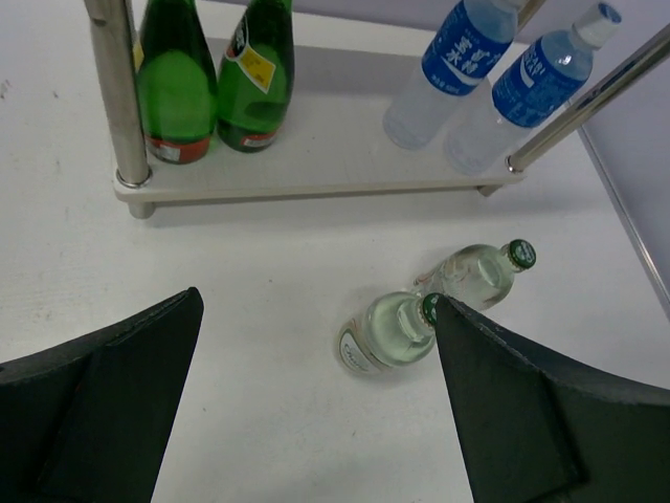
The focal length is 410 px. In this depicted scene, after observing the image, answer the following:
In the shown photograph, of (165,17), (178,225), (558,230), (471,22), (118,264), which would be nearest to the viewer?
(165,17)

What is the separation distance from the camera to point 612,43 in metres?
0.748

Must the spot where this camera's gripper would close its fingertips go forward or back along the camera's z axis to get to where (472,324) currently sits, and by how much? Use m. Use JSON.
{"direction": "back", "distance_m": 0.037}

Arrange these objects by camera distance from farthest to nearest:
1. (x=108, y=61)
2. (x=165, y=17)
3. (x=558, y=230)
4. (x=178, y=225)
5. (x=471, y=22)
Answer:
(x=558, y=230), (x=178, y=225), (x=471, y=22), (x=165, y=17), (x=108, y=61)

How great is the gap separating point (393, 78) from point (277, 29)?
0.867 feet

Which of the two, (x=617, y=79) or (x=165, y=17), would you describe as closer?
(x=165, y=17)

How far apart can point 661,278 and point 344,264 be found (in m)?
0.586

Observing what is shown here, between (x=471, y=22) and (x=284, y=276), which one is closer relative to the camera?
(x=471, y=22)

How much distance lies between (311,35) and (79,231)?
0.423 m

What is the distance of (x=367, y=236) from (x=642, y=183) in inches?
22.15

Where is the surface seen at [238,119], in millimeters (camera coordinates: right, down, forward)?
(-87, -122, 372)

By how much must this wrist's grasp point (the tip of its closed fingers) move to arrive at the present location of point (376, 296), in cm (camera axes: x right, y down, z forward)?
(5.6, 3.1, 33.0)

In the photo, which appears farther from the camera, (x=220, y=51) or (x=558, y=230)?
(x=558, y=230)

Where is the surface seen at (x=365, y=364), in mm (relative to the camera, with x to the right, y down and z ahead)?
(30, 101, 377)

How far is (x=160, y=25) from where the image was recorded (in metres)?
0.273

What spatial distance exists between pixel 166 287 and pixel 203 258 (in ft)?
0.156

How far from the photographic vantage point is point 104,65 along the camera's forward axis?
0.820 ft

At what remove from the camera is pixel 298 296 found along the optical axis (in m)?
0.449

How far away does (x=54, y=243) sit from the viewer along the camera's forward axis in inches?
15.37

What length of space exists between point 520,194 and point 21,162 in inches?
25.13

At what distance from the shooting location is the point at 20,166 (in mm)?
407

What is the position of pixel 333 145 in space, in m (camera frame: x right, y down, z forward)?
(0.000, -0.122, 0.460)

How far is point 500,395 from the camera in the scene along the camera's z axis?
3.61 inches

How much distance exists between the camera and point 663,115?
0.685m

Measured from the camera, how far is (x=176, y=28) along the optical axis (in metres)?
0.277

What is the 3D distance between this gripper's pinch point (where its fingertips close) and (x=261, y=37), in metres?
0.245

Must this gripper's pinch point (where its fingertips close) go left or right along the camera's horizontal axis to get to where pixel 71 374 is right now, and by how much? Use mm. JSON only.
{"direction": "left", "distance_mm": 44}
